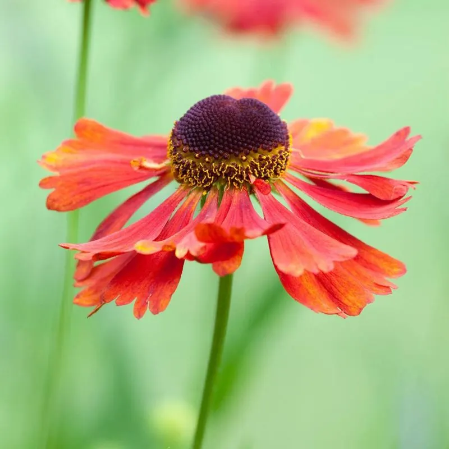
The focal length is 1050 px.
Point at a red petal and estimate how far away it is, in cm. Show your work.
Position in the image: (97, 165)
Edge pixels: (39, 184), (166, 141)
Span in pixels = sqrt((166 - 39)^2 + (184 - 141)^2) = 134 px
Actual span: about 2.4 cm
Distance from the camera = focal length * actual span / span in pixels = 1050 * 2.4 / 134 = 18.8 cm
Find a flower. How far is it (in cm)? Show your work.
Position in the image: (224, 198)
Edge pixels: (47, 201), (404, 201)
Span in pixels = 404 - 47 = 357 px
Actual span: about 5.9 cm
Distance from the camera = focal length * actual span / span in pixels = 1050 * 5.9 / 357 = 17.4 cm
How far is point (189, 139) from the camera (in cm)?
17.6
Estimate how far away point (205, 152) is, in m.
0.17
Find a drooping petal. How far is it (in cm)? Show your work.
Position in the image: (344, 274)
Edge pixels: (276, 188), (372, 301)
Span in pixels = sqrt((372 - 276)^2 + (301 - 188)^2) = 148 px
Actual span: about 2.2 cm
Distance from the camera = focal length * actual span / span in pixels = 1050 * 2.2 / 148 = 15.6 cm
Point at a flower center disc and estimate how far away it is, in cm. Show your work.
Position in the image: (228, 143)
Edge pixels: (168, 149), (288, 137)
Span in pixels = sqrt((288 - 168)^2 + (149 - 137)^2) = 121 px
Actual span: about 2.0 cm
Distance from the camera = focal length * actual span / span in pixels = 1050 * 2.0 / 121 = 17.4 cm
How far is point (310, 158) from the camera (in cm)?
19.0
